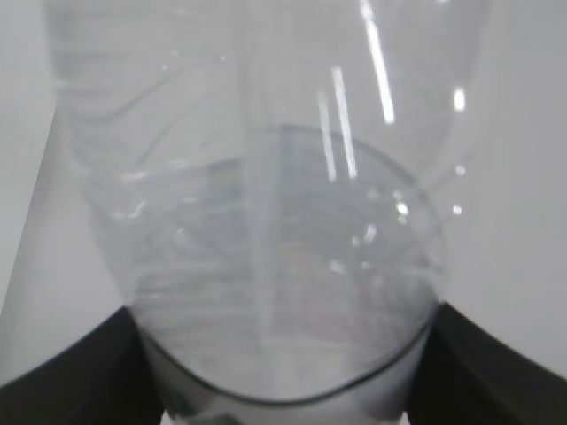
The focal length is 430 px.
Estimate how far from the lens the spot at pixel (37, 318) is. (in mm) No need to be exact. 392 millimeters
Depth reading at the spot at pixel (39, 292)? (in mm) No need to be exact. 400 millimeters
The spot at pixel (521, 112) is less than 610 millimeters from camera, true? yep
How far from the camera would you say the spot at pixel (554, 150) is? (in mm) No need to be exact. 273 millimeters
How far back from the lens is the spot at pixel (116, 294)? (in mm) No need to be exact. 395 millimeters
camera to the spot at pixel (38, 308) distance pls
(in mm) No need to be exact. 395 millimeters
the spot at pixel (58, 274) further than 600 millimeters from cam nope
